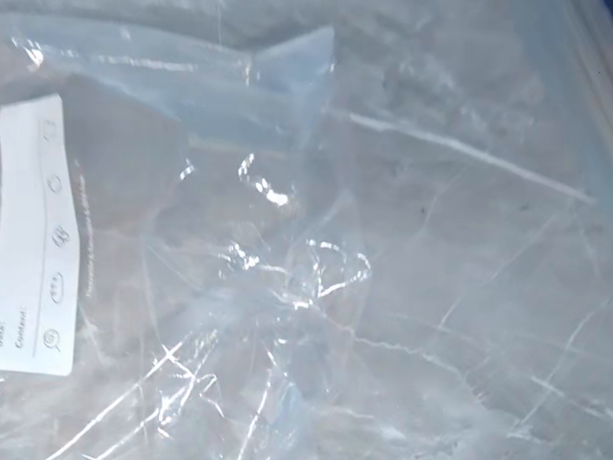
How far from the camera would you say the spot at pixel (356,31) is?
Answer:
34.8 centimeters
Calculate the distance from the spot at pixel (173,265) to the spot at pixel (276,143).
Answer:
8.9 centimeters
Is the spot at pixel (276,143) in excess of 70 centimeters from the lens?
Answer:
no
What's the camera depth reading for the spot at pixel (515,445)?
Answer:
29.4 centimeters
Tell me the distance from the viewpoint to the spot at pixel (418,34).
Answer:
35.3 centimeters
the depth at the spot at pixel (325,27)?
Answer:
34.5 centimeters
